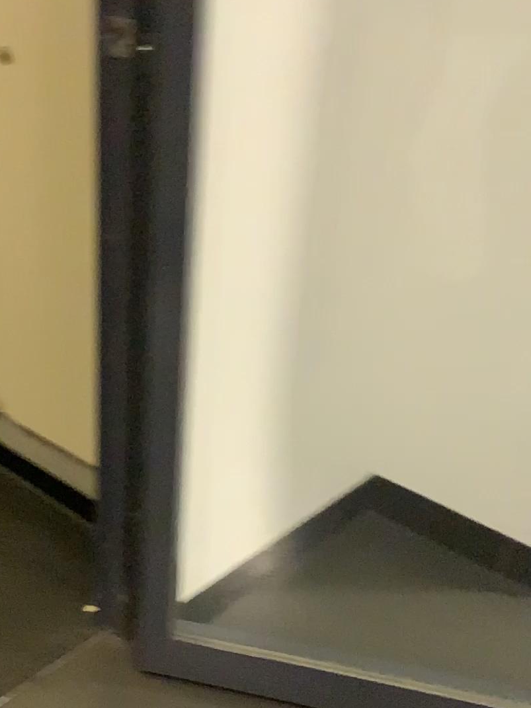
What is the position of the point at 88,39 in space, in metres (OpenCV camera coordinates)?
(-0.26, -0.46, 1.57)

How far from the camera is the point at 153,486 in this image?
69.1 inches

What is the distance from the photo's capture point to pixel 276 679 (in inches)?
72.8

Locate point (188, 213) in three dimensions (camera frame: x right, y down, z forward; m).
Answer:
(-0.12, -0.22, 1.69)

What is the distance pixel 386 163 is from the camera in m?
2.13

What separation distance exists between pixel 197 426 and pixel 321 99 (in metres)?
0.61

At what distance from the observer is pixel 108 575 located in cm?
193

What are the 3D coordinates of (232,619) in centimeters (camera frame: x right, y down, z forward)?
(-6, 51, 201)

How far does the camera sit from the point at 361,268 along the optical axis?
2.22 meters

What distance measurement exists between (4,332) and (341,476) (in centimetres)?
82

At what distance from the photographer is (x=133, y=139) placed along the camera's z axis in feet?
5.04

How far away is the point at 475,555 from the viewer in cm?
233

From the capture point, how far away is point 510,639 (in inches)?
82.1

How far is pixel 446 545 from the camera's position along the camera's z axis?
7.76 feet
